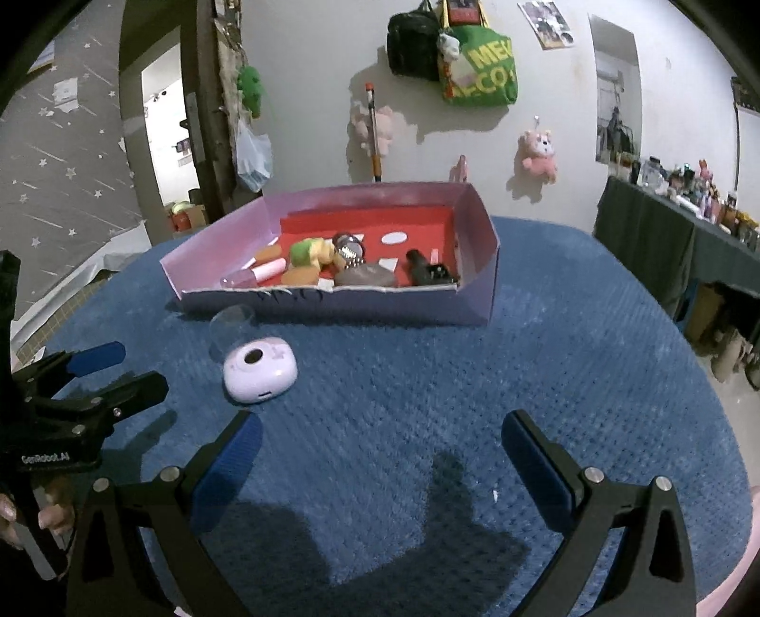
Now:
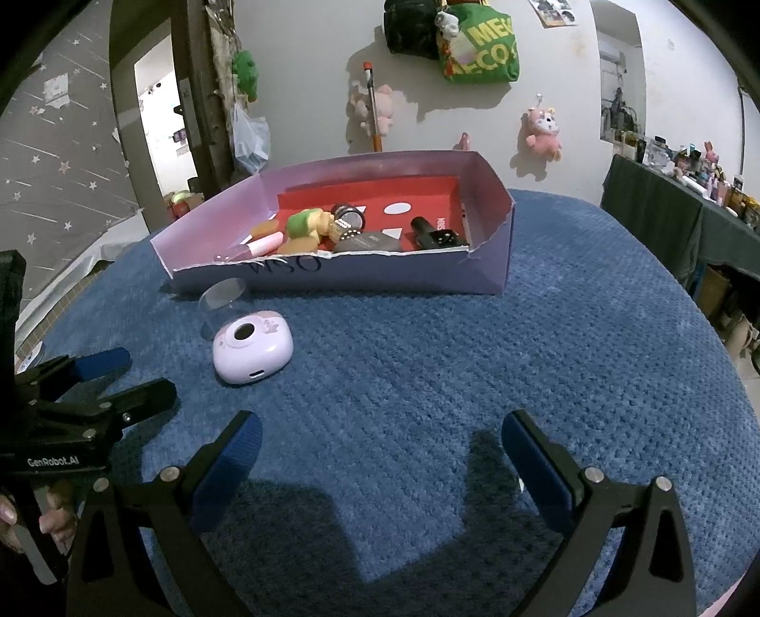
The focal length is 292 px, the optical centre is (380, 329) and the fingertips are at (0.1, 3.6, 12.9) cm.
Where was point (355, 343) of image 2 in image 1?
[353, 369]
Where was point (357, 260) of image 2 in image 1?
[356, 295]
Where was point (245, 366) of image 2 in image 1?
[254, 388]
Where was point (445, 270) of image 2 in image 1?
[435, 304]
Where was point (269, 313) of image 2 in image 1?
[275, 340]
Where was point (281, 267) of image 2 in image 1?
[286, 297]
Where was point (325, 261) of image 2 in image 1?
[327, 294]
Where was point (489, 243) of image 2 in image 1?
[475, 282]
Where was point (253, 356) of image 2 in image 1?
[261, 379]
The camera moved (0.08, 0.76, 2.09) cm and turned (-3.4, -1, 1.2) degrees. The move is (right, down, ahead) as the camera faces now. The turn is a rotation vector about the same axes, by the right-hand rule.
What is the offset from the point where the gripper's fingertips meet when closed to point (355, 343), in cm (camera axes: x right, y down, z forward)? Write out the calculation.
Match in image 1: (353, 369)
Lens distortion: small
Corrected for the turn = (353, 369) rotated by (3.4, 1, -1.2) degrees = (359, 352)
Shift in y = 352 - 343 = 9 px, too small to triangulate
Depth ≈ 17.4 cm
Right of the camera = (x - centre x) × depth / focal length = (355 - 380) × 17.4 / 292 = -1.5 cm
Down from the camera = (y - centre y) × depth / focal length = (343 - 329) × 17.4 / 292 = 0.8 cm
From the fingertips = (right, down, depth) - fingertips = (-1.5, 0.8, 17.4) - (0.1, 3.6, 12.9) = (-1.6, -2.8, 4.5) cm
Between the fingers? no
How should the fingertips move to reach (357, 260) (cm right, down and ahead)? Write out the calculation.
Match in image 1: (356, 295)
Lens distortion: small
Corrected for the turn = (356, 295) rotated by (3.4, 1, -1.2) degrees = (360, 278)
Shift in y = 278 - 260 = 18 px
Pixels from centre = 278 - 329 = -51 px
Depth = (focal length × move down - pixels from centre × move ahead) / shift = (292 × 0.76 - (-51) × 2.09) / 18 = (221.92 - (-106.59)) / 18 = 328.51 / 18 = 18.3 cm
Right of the camera = (x - centre x) × depth / focal length = (357 - 380) × 18.3 / 292 = -1.4 cm
Down from the camera = (y - centre y) × depth / focal length = (260 - 329) × 18.3 / 292 = -4.3 cm
From the fingertips = (right, down, depth) - fingertips = (-1.4, -4.3, 18.3) - (0.1, 3.6, 12.9) = (-1.5, -7.9, 5.4) cm
Between the fingers? no
